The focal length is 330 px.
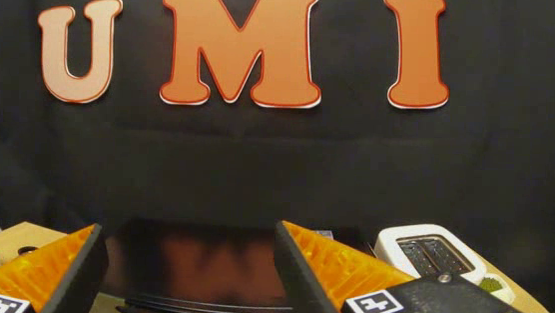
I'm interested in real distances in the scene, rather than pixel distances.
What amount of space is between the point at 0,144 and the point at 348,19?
101.7cm

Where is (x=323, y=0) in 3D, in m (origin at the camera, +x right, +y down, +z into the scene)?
(0.119, -0.371, 0.627)

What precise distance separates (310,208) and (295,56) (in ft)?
1.21

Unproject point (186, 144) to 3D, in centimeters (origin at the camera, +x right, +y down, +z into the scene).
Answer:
(-19.7, -2.8, 69.2)

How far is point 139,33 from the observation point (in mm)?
648

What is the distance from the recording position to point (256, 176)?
69.9 cm

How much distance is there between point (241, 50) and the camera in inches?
25.64

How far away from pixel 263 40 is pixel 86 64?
439 millimetres

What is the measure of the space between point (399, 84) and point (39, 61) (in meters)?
0.91

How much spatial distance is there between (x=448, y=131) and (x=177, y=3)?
2.309 feet

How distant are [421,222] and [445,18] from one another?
525 mm

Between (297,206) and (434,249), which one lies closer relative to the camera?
(434,249)

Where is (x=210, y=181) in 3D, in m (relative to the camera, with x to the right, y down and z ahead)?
(-0.144, 0.064, 0.705)

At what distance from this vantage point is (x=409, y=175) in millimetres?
691

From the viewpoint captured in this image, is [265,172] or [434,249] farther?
[265,172]

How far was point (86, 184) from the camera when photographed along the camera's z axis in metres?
0.72

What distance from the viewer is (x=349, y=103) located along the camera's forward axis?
2.188ft

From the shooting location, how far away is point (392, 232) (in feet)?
1.54

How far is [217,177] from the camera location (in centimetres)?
70.2

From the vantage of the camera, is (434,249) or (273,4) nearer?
(434,249)

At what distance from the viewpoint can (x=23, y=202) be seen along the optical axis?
738mm
